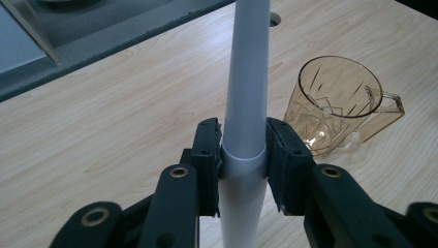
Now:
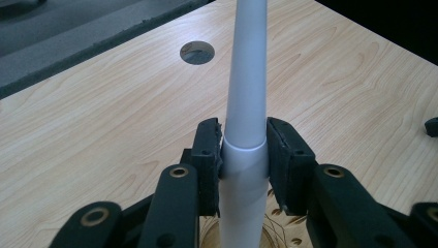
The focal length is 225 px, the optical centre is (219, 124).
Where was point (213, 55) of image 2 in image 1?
[279, 22]
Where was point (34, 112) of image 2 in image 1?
[161, 51]
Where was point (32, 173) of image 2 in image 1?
[168, 84]
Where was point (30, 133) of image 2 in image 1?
[162, 63]
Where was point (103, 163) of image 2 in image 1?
[213, 81]
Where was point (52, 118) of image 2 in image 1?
[173, 55]
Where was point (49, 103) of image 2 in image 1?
[169, 47]
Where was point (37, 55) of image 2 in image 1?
[100, 40]
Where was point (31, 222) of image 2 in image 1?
[174, 109]
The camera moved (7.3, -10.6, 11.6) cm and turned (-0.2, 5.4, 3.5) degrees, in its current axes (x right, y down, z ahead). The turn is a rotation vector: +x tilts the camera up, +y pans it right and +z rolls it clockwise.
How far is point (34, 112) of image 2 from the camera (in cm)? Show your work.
Match in image 1: (161, 51)
Lens distortion: small
Corrected for the turn = (161, 51) rotated by (0.2, -5.4, -3.5) degrees = (133, 52)
Disparity in x = 133 - 34 = 99 px
Pixels from centre = 133 - 219 = -86 px
Depth = (focal length * move right - pixels from centre * move ahead) / disparity = (225 * 7.3 - (-86) * 11.6) / 99 = (1642.5 - (-997.6)) / 99 = 2640.1 / 99 = 26.7 cm
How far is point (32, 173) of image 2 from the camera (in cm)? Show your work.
Match in image 1: (168, 84)
Lens distortion: small
Corrected for the turn = (168, 84) rotated by (0.2, -5.4, -3.5) degrees = (143, 86)
Disparity in x = 143 - 32 = 111 px
Pixels from centre = 143 - 219 = -76 px
Depth = (focal length * move right - pixels from centre * move ahead) / disparity = (225 * 7.3 - (-76) * 11.6) / 111 = (1642.5 - (-881.6)) / 111 = 2524.1 / 111 = 22.7 cm
